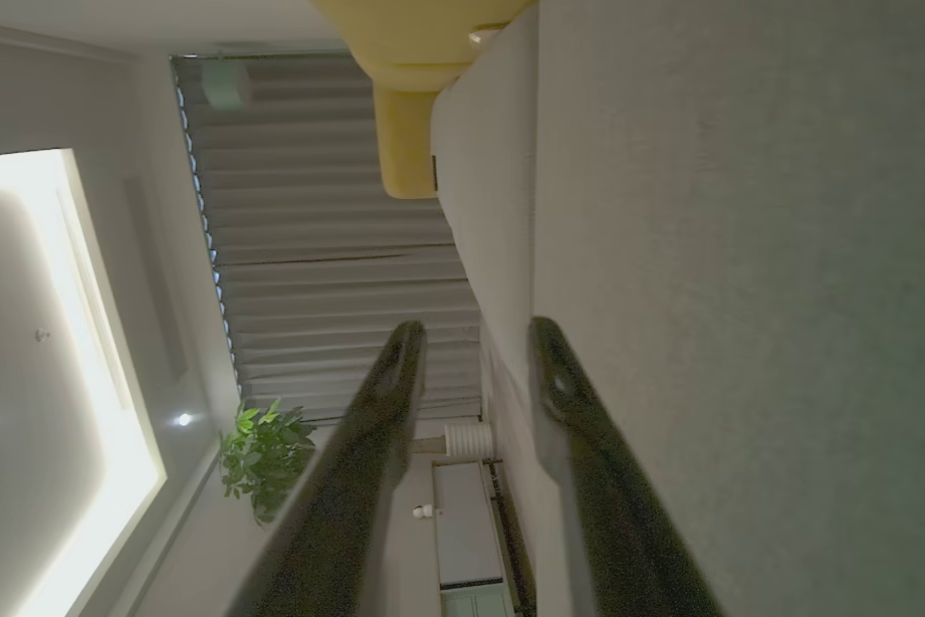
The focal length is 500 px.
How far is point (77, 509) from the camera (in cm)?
257.6
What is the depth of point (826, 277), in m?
0.13
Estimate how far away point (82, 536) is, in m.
2.59
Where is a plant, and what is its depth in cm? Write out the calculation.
Location: (265, 447)
Endpoints: (235, 497), (288, 412)
Apparent span = √((288 - 235)² + (497 - 412)²) = 100 px
Actual span ≈ 71.5 cm
Distance from the camera = focal length × actual span / apparent span = 500 × 71.5 / 100 = 357.5 cm
